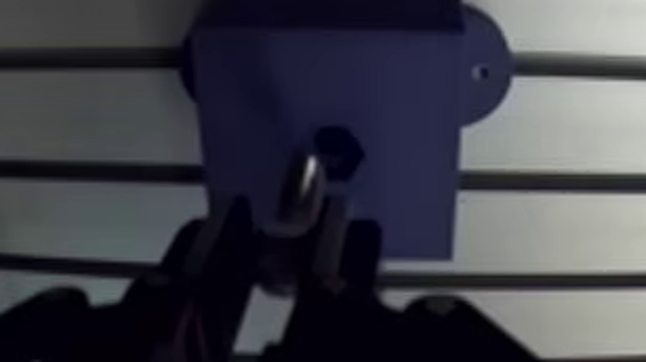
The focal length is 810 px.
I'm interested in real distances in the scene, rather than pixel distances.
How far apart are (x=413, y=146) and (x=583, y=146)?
10.4 cm

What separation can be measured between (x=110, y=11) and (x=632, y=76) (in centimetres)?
19.6

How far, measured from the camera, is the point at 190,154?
31.8cm

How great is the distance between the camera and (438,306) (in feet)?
0.433

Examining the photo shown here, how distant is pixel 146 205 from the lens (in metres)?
0.332

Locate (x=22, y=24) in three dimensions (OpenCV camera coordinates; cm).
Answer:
(-11.8, -5.9, 29.4)

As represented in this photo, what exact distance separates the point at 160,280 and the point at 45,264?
0.238m

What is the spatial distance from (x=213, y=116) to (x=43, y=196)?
0.469ft

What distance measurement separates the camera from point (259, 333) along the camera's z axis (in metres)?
0.358

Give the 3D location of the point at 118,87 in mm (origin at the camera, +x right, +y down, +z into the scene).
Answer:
(-80, -35, 305)

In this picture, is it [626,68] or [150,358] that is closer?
[150,358]

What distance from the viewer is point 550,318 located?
34.5cm

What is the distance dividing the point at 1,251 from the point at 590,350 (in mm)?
276

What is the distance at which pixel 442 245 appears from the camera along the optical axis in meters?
0.242

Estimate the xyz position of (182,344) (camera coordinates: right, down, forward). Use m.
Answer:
(-0.024, 0.028, 0.135)

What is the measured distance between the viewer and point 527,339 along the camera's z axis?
353mm

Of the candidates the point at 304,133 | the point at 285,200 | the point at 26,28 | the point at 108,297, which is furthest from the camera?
the point at 108,297

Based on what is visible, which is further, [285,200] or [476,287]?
[476,287]

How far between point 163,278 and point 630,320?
0.263m

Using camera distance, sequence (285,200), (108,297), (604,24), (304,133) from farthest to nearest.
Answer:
(108,297), (604,24), (304,133), (285,200)

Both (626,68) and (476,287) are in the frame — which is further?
(476,287)

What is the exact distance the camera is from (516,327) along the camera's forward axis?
34.9 centimetres

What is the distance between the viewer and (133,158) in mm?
321
